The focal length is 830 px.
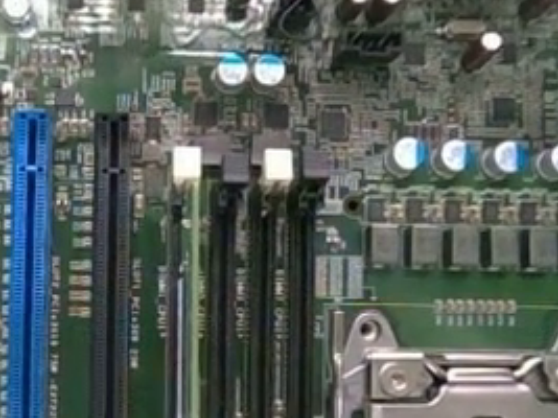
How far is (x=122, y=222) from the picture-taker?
0.682 feet

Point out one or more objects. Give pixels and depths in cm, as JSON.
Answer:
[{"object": "ram", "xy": [195, 408], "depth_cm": 20.6}]

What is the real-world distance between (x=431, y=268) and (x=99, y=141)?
9.2 cm

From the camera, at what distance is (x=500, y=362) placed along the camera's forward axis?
0.221 m

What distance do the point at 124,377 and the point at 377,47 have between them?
106 millimetres

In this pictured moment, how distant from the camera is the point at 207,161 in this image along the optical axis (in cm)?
21.1

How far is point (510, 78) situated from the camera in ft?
0.773

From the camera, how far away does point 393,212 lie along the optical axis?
224 mm

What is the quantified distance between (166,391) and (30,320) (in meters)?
0.039

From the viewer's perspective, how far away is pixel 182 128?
0.217m

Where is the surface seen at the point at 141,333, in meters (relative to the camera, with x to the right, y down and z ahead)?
(-0.035, 0.032, 0.207)

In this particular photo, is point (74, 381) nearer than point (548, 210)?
Yes

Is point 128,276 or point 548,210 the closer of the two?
point 128,276

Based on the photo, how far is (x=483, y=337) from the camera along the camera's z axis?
224 millimetres

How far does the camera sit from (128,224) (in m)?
0.208

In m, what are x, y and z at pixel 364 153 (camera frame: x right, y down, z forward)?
(0.022, -0.014, 0.225)

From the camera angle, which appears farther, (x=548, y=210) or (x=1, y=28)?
(x=548, y=210)
